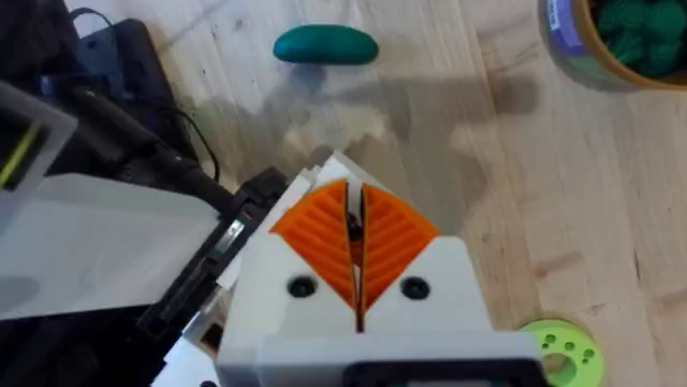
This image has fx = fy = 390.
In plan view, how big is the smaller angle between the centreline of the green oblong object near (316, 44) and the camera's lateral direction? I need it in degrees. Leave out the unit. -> 0
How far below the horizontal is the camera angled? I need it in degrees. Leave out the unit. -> 75
